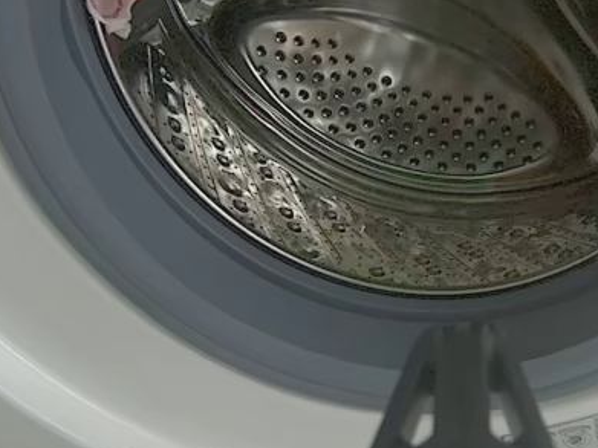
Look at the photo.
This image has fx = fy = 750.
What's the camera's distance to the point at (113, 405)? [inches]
16.1
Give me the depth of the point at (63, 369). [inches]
15.9
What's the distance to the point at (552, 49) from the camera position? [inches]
25.3
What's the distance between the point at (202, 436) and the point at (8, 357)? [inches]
4.0
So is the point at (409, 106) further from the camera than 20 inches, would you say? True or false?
true
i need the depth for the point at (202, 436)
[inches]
16.1
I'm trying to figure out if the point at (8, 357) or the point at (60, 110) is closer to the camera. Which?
point at (60, 110)
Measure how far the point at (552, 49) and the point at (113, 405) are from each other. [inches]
18.2
